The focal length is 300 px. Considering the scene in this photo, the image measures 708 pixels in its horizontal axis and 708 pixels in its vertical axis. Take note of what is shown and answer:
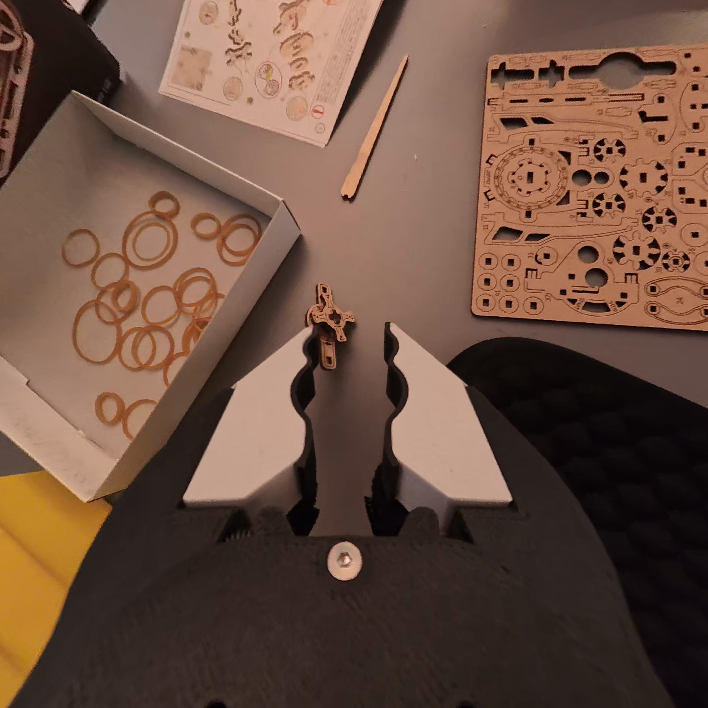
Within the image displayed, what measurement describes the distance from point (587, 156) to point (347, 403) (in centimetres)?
19.6

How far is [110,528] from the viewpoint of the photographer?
5.9 cm

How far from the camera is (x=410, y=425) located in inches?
3.17

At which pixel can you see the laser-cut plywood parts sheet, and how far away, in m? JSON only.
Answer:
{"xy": [590, 191], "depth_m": 0.166}

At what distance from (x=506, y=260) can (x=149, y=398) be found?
0.757 ft

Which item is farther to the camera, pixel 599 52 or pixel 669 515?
pixel 599 52

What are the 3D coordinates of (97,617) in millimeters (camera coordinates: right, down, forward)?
(-41, 42, 47)

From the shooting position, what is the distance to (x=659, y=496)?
129mm

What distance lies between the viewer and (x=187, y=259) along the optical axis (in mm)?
198

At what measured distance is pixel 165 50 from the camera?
0.737ft

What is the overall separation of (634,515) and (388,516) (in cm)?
10.8

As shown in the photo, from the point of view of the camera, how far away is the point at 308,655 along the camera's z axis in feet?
0.133

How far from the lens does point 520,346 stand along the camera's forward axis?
0.148m

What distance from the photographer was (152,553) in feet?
0.180

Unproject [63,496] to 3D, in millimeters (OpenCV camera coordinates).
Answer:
(-162, 79, 166)

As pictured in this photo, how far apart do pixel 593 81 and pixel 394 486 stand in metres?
0.253

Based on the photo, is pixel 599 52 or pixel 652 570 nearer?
pixel 652 570

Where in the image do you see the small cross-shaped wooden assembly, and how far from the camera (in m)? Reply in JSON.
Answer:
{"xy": [329, 325], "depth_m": 0.160}

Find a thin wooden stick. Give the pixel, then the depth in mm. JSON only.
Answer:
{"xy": [377, 126], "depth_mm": 188}

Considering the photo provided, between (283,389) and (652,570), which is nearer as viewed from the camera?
(283,389)
